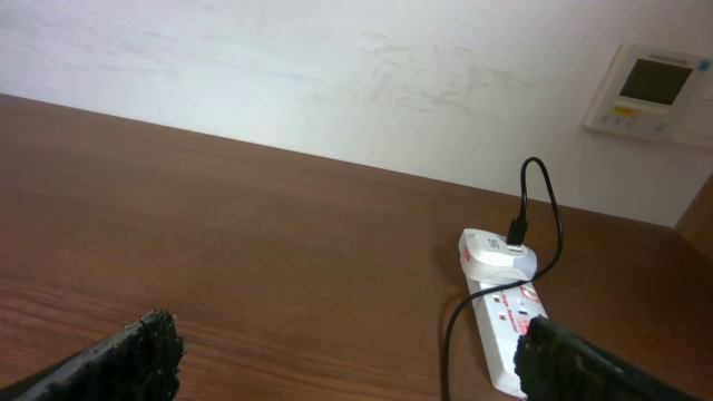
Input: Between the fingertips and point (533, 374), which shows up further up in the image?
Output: the fingertips
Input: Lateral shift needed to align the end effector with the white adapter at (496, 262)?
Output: 0.136 m right
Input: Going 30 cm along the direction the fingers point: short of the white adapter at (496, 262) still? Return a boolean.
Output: false
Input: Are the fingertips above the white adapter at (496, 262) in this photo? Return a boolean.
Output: false
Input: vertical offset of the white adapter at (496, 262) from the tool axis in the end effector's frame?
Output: 0.129 m down
